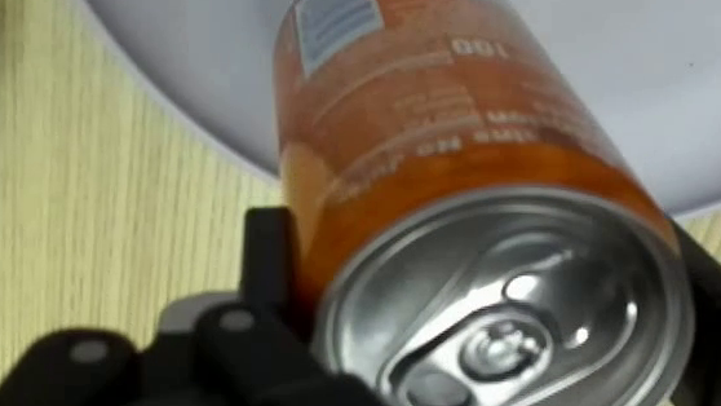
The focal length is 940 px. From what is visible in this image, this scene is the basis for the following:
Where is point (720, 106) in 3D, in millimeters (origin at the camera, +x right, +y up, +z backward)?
(97, 26, -265)

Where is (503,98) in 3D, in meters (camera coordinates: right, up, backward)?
(0.022, 0.016, -0.147)

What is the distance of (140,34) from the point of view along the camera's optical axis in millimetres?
221

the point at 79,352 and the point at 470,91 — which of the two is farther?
the point at 470,91

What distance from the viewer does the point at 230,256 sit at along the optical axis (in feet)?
0.902

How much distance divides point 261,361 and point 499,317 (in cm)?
4.3

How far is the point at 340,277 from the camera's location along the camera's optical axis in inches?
5.30

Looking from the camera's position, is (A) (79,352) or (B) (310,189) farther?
(B) (310,189)

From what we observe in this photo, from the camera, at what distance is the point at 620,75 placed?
0.845 feet

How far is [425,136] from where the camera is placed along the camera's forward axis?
0.141 m

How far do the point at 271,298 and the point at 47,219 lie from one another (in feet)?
0.474

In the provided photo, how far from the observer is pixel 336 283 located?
135 mm

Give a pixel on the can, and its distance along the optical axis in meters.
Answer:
(438, 76), 0.154 meters

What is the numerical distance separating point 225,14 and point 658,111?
0.121 meters

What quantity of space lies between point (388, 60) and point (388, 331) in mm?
49

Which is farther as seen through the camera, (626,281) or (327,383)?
(626,281)

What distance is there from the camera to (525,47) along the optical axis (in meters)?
0.170

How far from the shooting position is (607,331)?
0.143m
